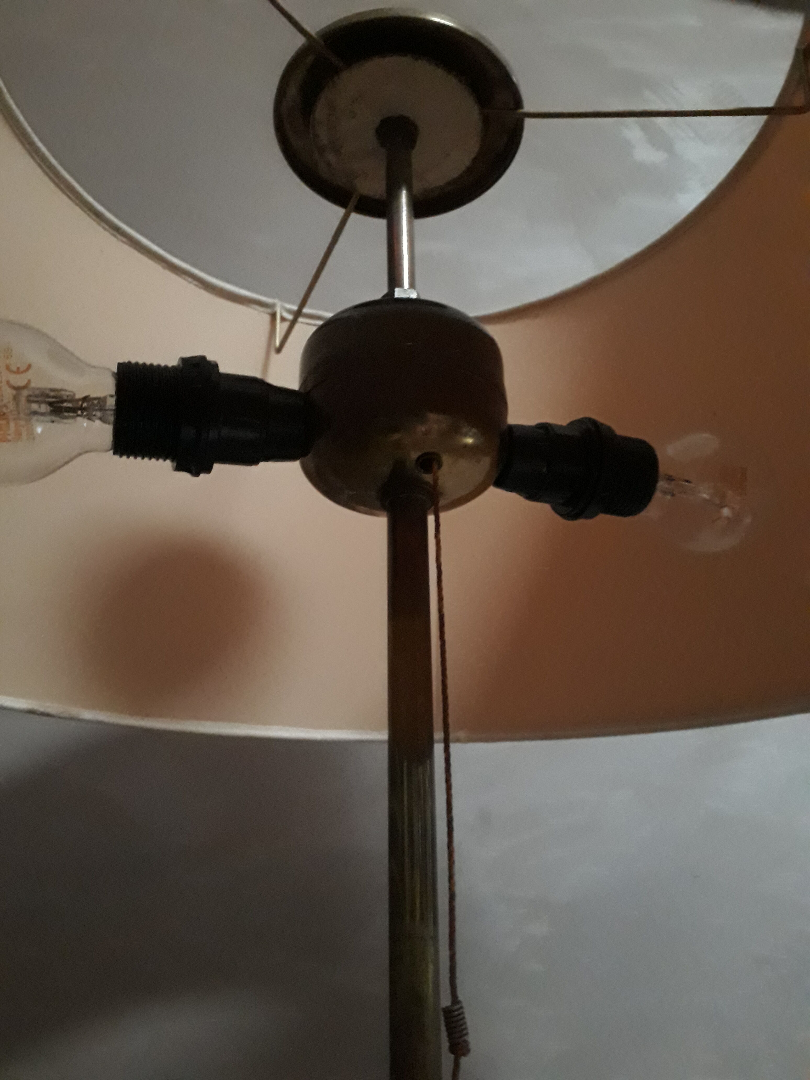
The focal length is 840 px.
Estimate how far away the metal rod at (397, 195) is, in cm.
30.6
